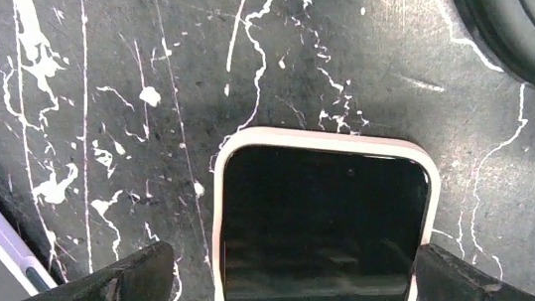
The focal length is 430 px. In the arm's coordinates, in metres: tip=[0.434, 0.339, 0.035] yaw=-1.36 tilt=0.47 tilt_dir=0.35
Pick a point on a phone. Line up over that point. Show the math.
Phone: at (328, 197)
Where the gripper would land: (294, 242)
Gap right in the picture ≈ 0.012 m
Gap up in the picture ≈ 0.018 m
Picture right, in the arm's axes = (cos(yaw), sin(yaw)) = (cos(-1.36), sin(-1.36)) = (0.209, -0.978)
Picture up, in the arm's axes = (-sin(yaw), cos(yaw)) = (0.978, 0.209)
Move = gap right × picture right + gap up × picture up = 0.012 × (0.209, -0.978) + 0.018 × (0.978, 0.209) = (0.020, -0.008) m
Goal = tip + move = (0.434, 0.339) + (0.020, -0.008) = (0.454, 0.331) m
Length of the move = √(0.020² + (-0.008)²) = 0.022 m
Lined up before the move (within 0.02 m)? 0.022 ≥ 0.02, so no
